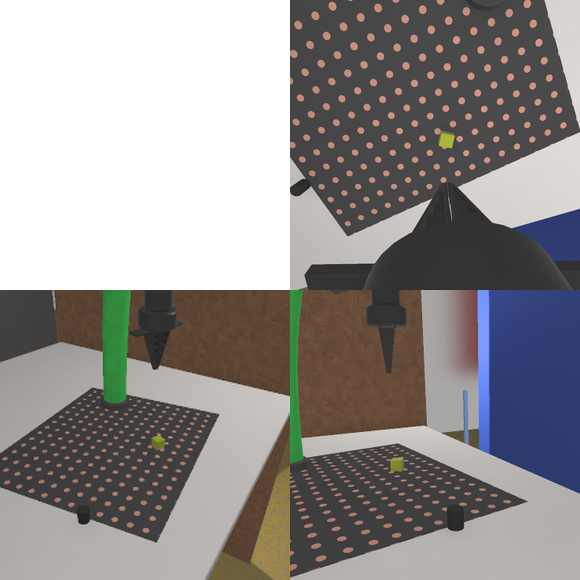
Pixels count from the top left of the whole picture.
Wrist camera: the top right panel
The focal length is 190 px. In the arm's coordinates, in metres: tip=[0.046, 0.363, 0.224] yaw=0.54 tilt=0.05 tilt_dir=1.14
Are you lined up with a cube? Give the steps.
Cube: at (446, 139)
Going straight down, the gripper lands at: (435, 135)
Gap right in the picture ≈ 0.018 m
Gap up in the picture ≈ -0.001 m
Picture right, in the arm's axes = (cos(yaw), sin(yaw)) = (cos(0.54), sin(0.54)) = (0.858, 0.514)
Picture up, in the arm's axes = (-sin(yaw), cos(yaw)) = (-0.514, 0.858)
Move = gap right * picture right + gap up * picture up = 0.018 * (0.858, 0.514) + (-0.001) * (-0.514, 0.858) = (0.016, 0.008) m
Goal = tip + move = (0.046, 0.363) + (0.016, 0.008) = (0.062, 0.371) m
Distance to move = sqrt(0.016^2 + 0.008^2) = 0.018 m
Lined up (within 0.02 m)? 0.018 < 0.02, so yes
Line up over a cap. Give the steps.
Cap: at (300, 187)
Going straight down, the gripper lands at: (435, 135)
Gap right in the picture ≈ -0.257 m
Gap up in the picture ≈ -0.085 m
Picture right, in the arm's axes = (cos(yaw), sin(yaw)) = (cos(0.54), sin(0.54)) = (0.858, 0.514)
Picture up, in the arm's axes = (-sin(yaw), cos(yaw)) = (-0.514, 0.858)
Move = gap right * picture right + gap up * picture up = -0.257 * (0.858, 0.514) + (-0.085) * (-0.514, 0.858) = (-0.177, -0.205) m
Goal = tip + move = (0.046, 0.363) + (-0.177, -0.205) = (-0.131, 0.158) m
Distance to move = sqrt((-0.177)^2 + (-0.205)^2) = 0.271 m
Lined up to begin with (within 0.02 m)? 0.271 >= 0.02, so no
